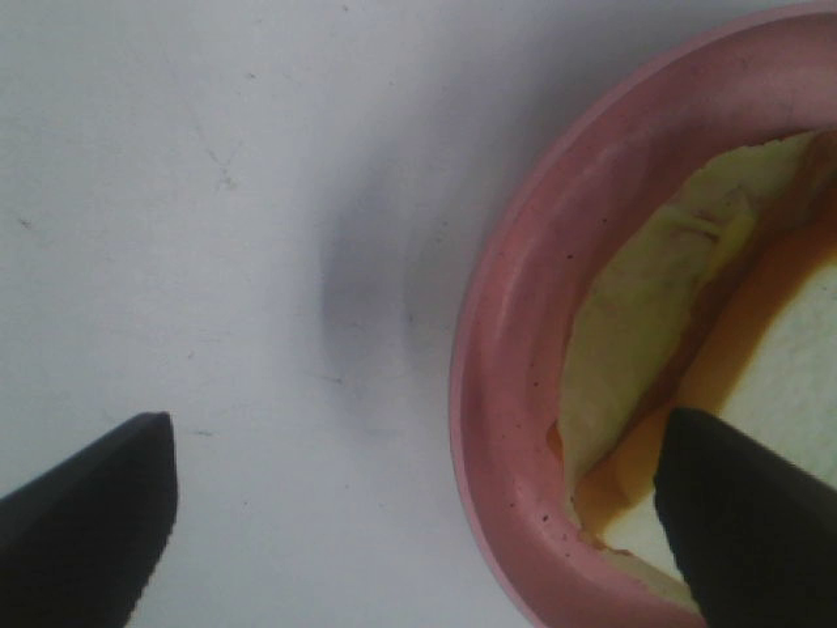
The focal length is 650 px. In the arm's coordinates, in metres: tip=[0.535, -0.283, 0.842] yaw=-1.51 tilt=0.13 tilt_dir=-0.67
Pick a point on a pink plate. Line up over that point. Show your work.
Pink plate: pixel (510, 340)
Going straight down, the gripper lands at: (389, 312)
Error right in the image: about 0.038 m
Error up in the image: about -0.008 m
Image right, in the arm's axes = (cos(yaw), sin(yaw)) = (cos(-1.51), sin(-1.51)) = (0.061, -0.998)
Image up, in the arm's axes = (-sin(yaw), cos(yaw)) = (0.998, 0.061)
Move = error right * image right + error up * image up = 0.038 * (0.061, -0.998) + (-0.008) * (0.998, 0.061) = (-0.006, -0.038) m
Target = tip + move = (0.535, -0.283) + (-0.006, -0.038) = (0.529, -0.321) m
Length of the move = sqrt((-0.006)^2 + (-0.038)^2) = 0.038 m
Lined up before the move (within 0.02 m)? 0.038 >= 0.02, so no
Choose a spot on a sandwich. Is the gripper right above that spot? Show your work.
Sandwich: pixel (654, 300)
Going straight down, the gripper lands at: (389, 312)
Error right in the image: about 0.076 m
Error up in the image: about 0.008 m
Image right, in the arm's axes = (cos(yaw), sin(yaw)) = (cos(-1.51), sin(-1.51)) = (0.061, -0.998)
Image up, in the arm's axes = (-sin(yaw), cos(yaw)) = (0.998, 0.061)
Move = error right * image right + error up * image up = 0.076 * (0.061, -0.998) + 0.008 * (0.998, 0.061) = (0.013, -0.075) m
Target = tip + move = (0.535, -0.283) + (0.013, -0.075) = (0.548, -0.358) m
Length of the move = sqrt(0.013^2 + (-0.075)^2) = 0.076 m
Lined up (within 0.02 m)? 0.076 >= 0.02, so no
